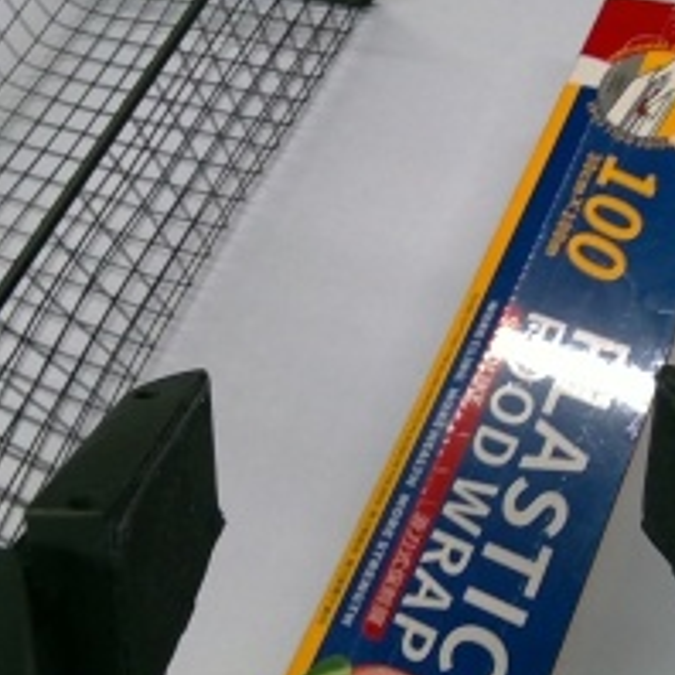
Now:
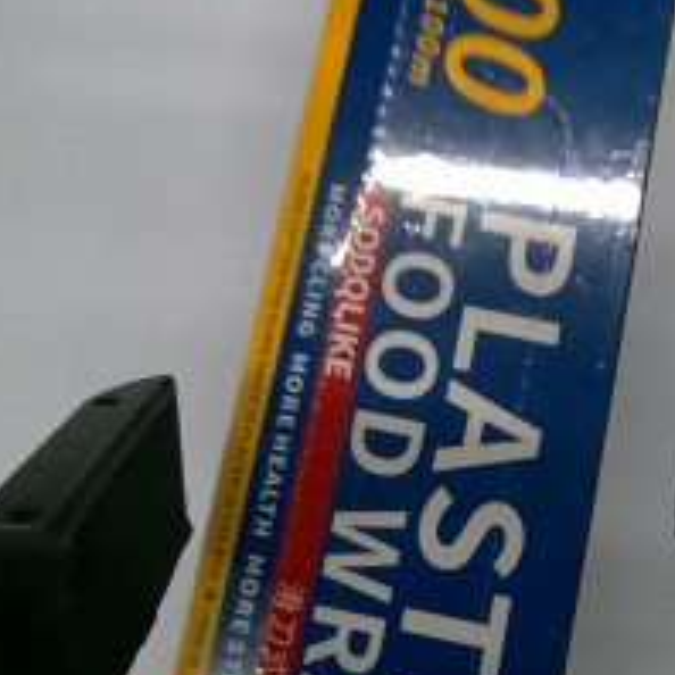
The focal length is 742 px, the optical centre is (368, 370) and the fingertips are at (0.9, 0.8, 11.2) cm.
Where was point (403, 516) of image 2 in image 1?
[496, 489]
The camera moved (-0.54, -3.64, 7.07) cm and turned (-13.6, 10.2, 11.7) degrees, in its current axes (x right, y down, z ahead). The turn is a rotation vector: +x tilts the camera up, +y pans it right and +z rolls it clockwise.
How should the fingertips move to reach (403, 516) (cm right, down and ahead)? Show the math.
In image 1: (496, 489)
Lens distortion: small
Corrected for the turn = (496, 489) rotated by (13.6, -10.2, -11.7) degrees = (366, 298)
Disparity in y = 298 - 516 = -218 px
Pixels from centre = 298 - 370 = -72 px
Depth = (focal length · move down - pixels from centre · move ahead) / disparity = (742 · (-3.64) - (-72) · 7.07) / (-218) = (-2700.88 - (-509.04)) / (-218) = -2191.84 / (-218) = 10.1 cm
Right of the camera = (x - centre x) · depth / focal length = (403 - 368) · 10.1 / 742 = 0.5 cm
Down from the camera = (y - centre y) · depth / focal length = (516 - 370) · 10.1 / 742 = 2.0 cm
From the fingertips = (right, down, depth) - fingertips = (0.5, 2.0, 10.1) - (0.9, 0.8, 11.2) = (-0.4, 1.2, -1.1) cm
Would closing now pinch that exact spot? yes
